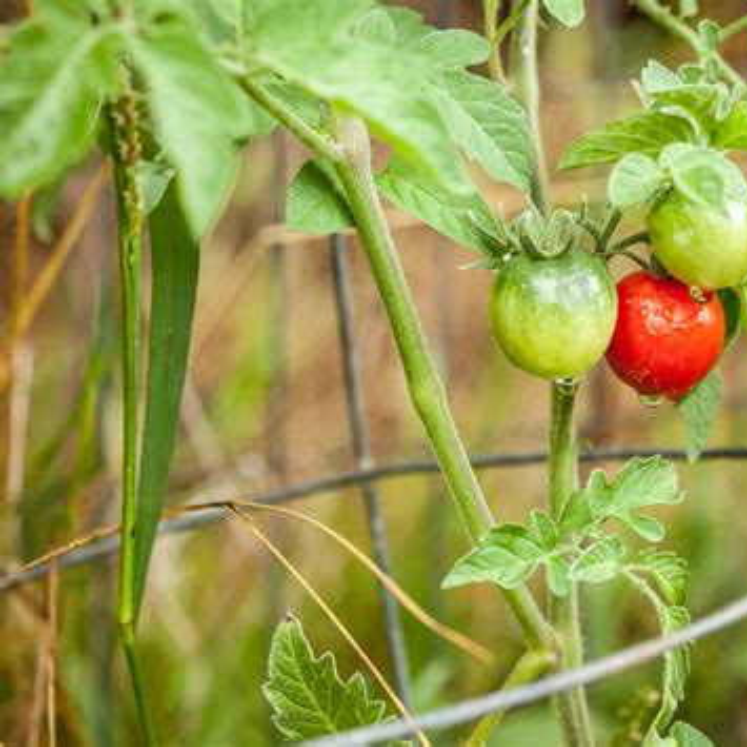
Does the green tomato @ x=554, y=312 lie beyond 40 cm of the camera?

yes

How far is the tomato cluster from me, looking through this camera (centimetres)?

55.3

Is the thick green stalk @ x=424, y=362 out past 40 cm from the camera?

yes

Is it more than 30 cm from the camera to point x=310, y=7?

yes

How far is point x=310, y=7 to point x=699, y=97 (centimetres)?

10.3

